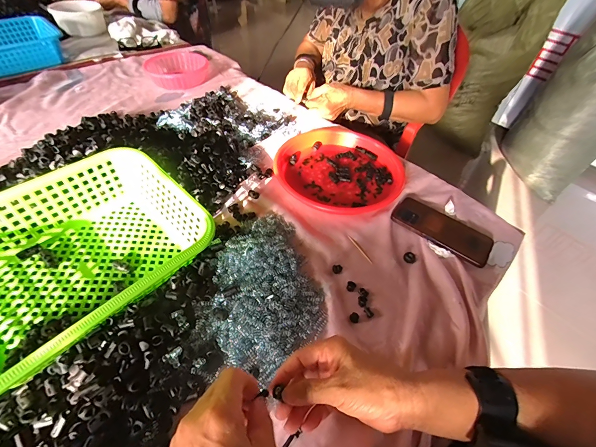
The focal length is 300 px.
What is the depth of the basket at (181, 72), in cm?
86.2
